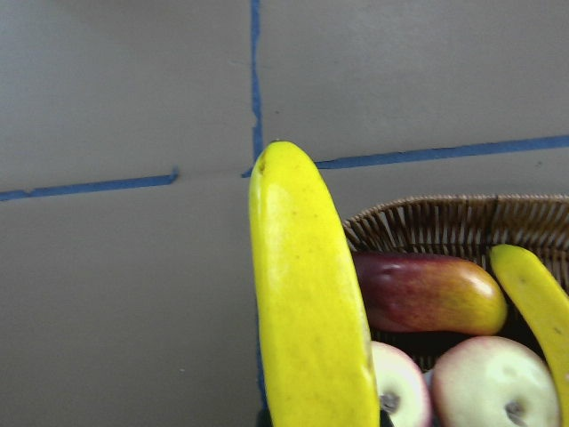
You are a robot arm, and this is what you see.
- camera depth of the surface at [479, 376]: 238 mm
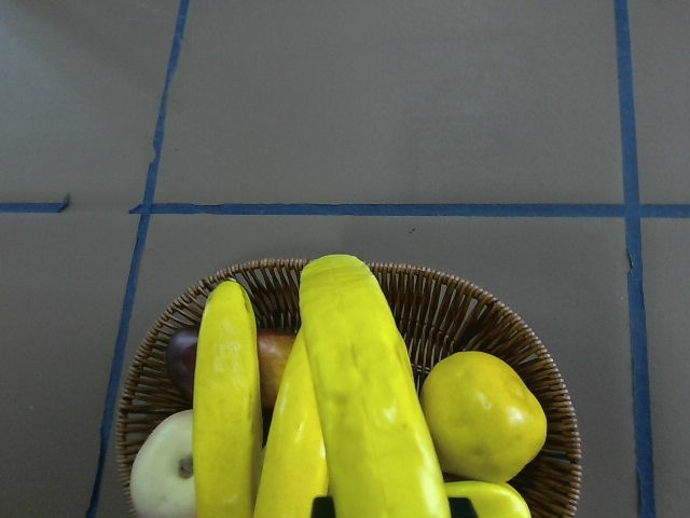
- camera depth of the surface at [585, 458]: 332 mm
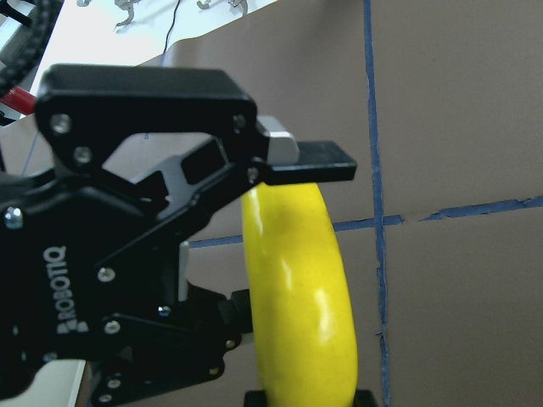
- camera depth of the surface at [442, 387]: 324 mm
